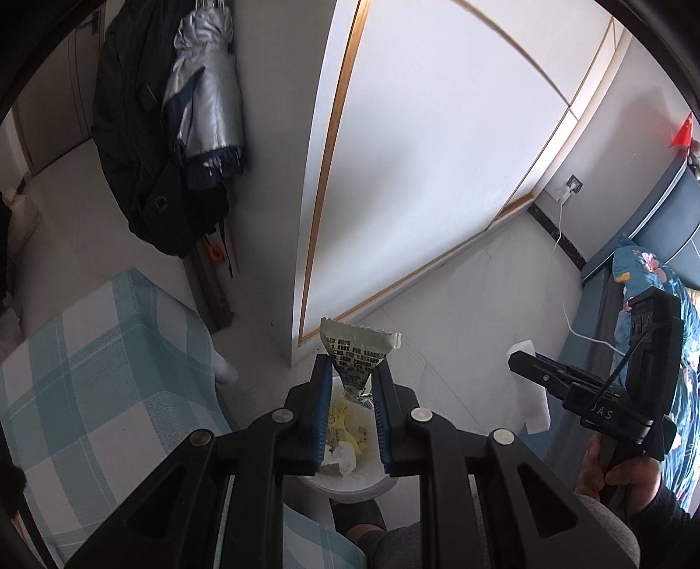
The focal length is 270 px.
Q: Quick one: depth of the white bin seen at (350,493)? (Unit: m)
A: About 0.309 m.
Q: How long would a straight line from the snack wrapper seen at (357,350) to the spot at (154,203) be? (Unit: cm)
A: Looks like 30.0 cm.
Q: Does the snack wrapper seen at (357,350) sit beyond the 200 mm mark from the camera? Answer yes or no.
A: No
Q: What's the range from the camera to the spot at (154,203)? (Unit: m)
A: Somewhere near 0.243 m.
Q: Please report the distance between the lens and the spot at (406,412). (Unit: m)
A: About 0.081 m.
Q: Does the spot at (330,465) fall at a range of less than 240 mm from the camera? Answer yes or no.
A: No
